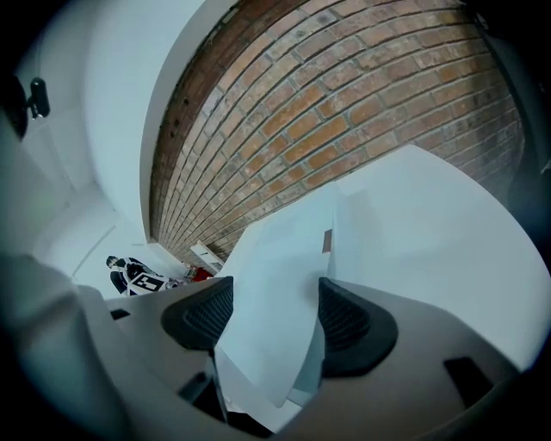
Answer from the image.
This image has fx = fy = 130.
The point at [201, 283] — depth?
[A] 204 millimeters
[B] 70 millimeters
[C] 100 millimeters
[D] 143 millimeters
[B]
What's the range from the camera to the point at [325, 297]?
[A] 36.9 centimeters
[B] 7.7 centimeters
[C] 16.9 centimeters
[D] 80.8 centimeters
[B]
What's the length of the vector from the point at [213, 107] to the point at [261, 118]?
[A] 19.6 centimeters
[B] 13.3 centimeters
[A]
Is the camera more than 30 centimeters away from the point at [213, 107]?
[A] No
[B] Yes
[B]
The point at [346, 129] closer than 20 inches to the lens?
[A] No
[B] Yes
[B]
